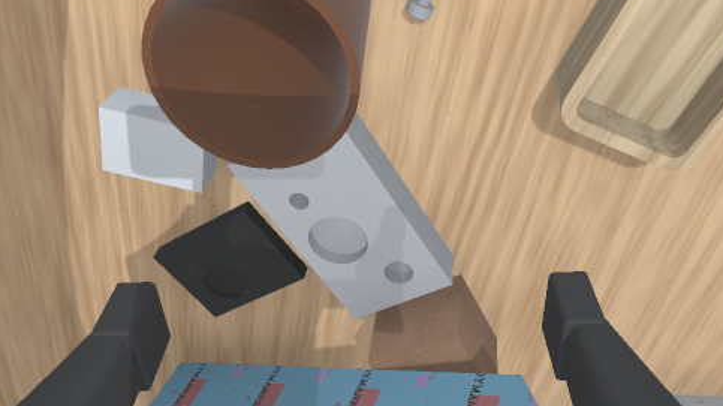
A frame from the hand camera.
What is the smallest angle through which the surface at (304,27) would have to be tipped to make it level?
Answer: Roughly 85°
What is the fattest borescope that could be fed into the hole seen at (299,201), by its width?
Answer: Roughly 1 cm
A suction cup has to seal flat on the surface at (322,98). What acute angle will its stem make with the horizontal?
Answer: Roughly 5°
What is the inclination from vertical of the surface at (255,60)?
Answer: Roughly 5°
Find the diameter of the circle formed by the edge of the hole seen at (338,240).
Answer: Roughly 3 cm
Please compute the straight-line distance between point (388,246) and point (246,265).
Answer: Roughly 9 cm
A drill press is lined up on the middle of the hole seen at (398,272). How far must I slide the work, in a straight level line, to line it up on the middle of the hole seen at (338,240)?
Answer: Roughly 4 cm
